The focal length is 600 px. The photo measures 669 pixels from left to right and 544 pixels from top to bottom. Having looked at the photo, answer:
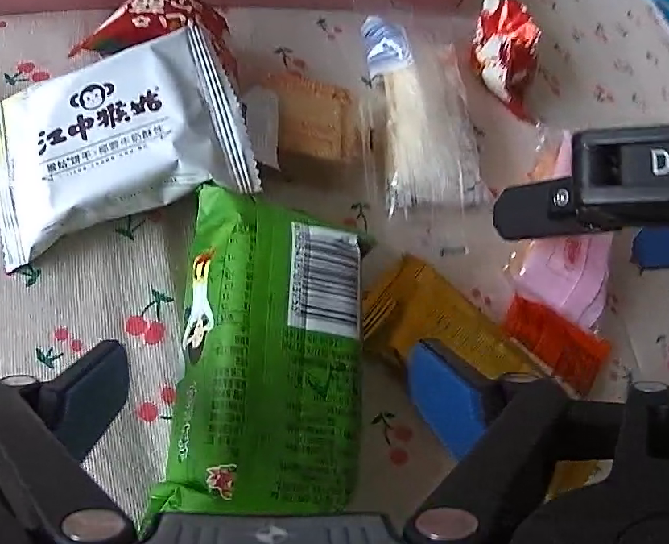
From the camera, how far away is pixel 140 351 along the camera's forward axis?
17.9cm

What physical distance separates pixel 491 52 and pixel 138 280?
19.5cm

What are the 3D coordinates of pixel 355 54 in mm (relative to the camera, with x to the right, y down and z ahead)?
(11, -100, 264)

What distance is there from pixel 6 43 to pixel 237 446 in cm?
18.2

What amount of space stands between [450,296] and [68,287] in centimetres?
13.0

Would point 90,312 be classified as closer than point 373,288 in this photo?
Yes

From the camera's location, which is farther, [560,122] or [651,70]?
[651,70]

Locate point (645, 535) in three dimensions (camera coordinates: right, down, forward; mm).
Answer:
(37, 31, 59)

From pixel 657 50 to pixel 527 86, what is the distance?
17.7 centimetres

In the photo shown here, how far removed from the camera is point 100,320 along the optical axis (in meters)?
0.18

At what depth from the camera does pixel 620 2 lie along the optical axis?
0.39 m

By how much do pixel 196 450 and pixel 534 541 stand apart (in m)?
0.10

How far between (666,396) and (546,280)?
5.29 inches

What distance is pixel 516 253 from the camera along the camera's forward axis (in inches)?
9.51

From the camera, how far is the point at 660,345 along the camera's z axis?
0.852ft

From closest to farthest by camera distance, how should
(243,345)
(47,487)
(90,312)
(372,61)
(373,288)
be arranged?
(47,487) < (243,345) < (90,312) < (373,288) < (372,61)

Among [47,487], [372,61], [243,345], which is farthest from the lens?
[372,61]

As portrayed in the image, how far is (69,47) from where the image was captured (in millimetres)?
212

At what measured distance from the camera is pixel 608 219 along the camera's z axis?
0.504ft

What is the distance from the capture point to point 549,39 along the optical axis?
0.33 metres

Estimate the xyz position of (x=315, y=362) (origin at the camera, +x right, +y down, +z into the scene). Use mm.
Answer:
(-5, 23, 154)

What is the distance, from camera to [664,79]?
0.36m

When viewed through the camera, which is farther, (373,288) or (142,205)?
(373,288)
